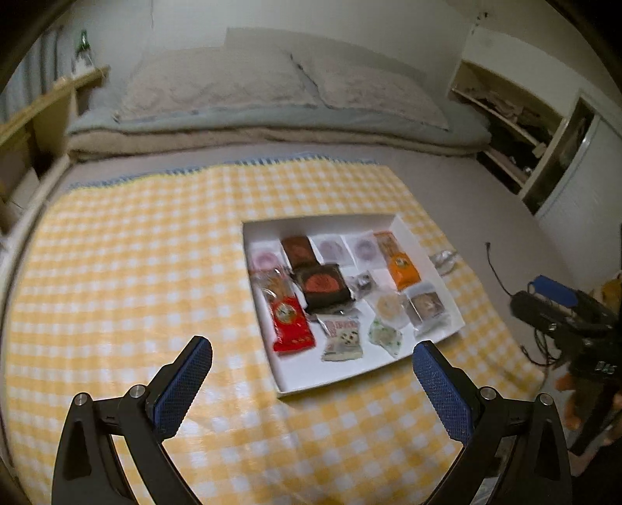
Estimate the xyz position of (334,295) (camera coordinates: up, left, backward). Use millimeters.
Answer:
(-45, -46, -414)

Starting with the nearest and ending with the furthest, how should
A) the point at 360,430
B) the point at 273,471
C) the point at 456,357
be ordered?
the point at 273,471
the point at 360,430
the point at 456,357

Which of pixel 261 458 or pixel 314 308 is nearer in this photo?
pixel 261 458

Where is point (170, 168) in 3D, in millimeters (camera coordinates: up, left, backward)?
(314, 429, -644)

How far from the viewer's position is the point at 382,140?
927mm

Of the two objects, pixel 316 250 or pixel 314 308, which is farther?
pixel 316 250

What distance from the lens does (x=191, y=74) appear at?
68.6 centimetres

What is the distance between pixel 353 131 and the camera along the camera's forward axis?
0.870 metres

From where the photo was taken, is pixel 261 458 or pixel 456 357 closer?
pixel 261 458

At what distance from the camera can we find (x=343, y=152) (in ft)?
2.813

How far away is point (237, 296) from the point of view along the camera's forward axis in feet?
1.402

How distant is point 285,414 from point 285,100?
0.964 metres

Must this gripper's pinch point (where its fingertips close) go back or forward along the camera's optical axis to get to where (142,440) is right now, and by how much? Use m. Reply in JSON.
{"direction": "back", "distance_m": 0.088}

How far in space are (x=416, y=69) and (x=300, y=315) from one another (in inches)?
67.46

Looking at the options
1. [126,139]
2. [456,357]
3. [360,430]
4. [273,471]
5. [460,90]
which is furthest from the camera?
[460,90]

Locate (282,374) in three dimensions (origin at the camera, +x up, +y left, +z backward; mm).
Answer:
(-163, 38, -354)

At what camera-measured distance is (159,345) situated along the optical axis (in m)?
0.337

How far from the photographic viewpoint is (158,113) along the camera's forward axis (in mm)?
611

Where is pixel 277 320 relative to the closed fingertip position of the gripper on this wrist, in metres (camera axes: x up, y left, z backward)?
(-0.048, 0.048, -0.258)

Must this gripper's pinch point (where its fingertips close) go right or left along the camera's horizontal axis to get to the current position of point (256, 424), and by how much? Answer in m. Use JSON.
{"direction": "left", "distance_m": 0.073}

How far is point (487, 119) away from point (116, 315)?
215.5 cm

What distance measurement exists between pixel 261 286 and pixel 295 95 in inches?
31.26

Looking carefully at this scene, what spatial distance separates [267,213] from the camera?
0.568 metres

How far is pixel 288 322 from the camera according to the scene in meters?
0.390

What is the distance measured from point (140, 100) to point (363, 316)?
105.8cm

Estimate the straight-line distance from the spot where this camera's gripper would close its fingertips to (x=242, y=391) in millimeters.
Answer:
264

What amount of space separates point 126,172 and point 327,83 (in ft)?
2.875
